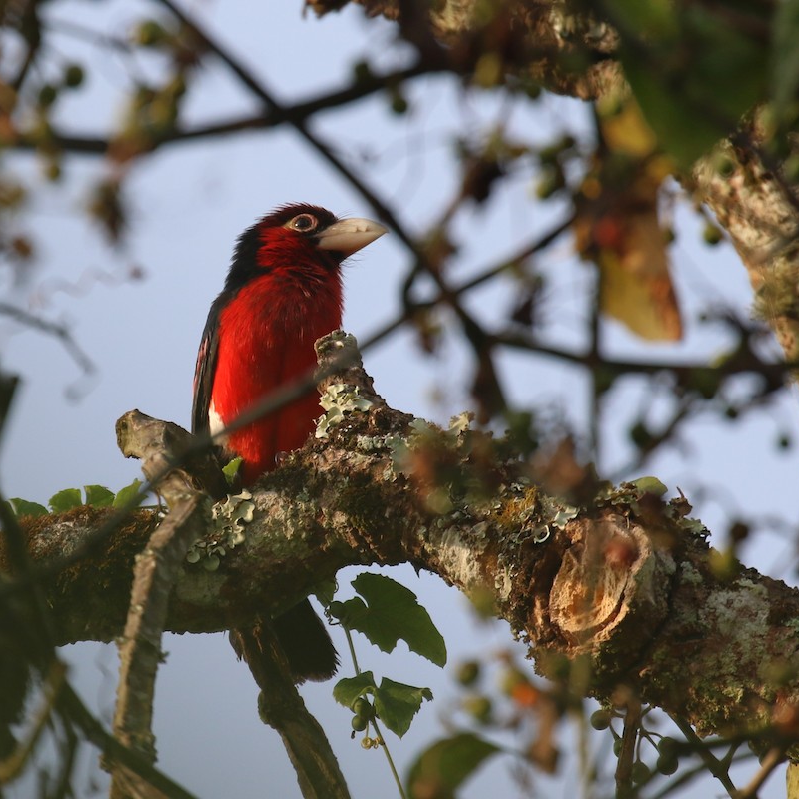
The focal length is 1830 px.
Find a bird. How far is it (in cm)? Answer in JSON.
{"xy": [275, 359], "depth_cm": 96.6}
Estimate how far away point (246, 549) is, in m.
0.710
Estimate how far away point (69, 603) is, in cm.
70.4
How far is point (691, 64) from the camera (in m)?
0.447
